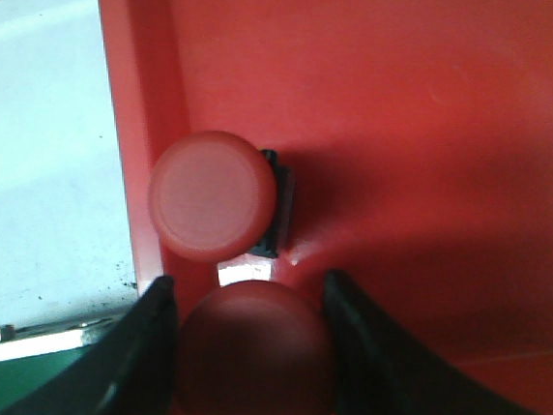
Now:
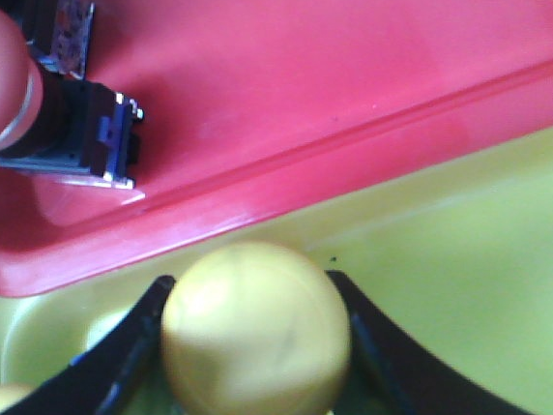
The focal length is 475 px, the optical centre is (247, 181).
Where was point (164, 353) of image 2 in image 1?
on the gripper
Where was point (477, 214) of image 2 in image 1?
out of view
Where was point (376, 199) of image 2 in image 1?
out of view
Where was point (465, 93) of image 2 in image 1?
out of view
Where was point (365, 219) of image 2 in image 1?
out of view
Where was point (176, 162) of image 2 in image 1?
hidden
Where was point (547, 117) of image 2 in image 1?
out of view
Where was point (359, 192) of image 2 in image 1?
out of view
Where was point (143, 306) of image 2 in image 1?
on the gripper
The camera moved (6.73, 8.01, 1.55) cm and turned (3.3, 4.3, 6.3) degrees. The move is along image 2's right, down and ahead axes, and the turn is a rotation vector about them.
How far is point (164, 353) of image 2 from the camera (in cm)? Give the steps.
Match in image 1: it moves with the camera, so can't triangulate
Estimated depth ≈ 8.9 cm
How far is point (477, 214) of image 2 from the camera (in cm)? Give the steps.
Match in image 1: out of view, so can't triangulate
Estimated depth ≈ 16.5 cm
